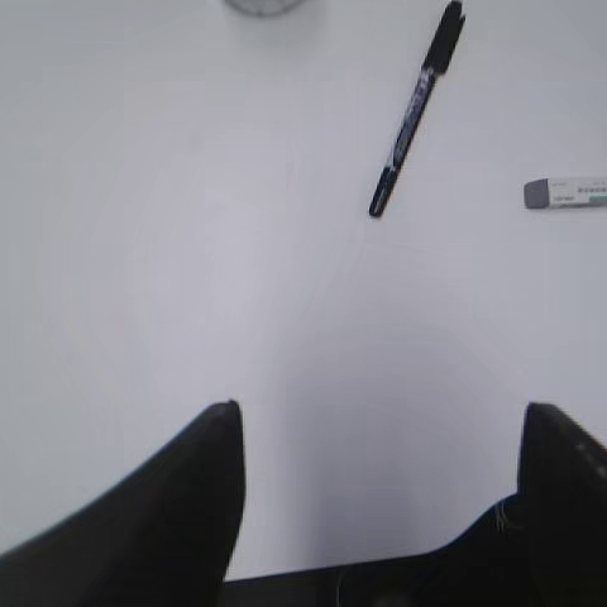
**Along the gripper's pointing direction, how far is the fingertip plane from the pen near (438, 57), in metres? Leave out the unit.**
0.289

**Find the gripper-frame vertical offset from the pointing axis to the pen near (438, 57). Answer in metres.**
0.064 up

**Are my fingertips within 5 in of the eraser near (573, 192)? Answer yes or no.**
No.

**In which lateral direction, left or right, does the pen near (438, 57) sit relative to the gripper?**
right

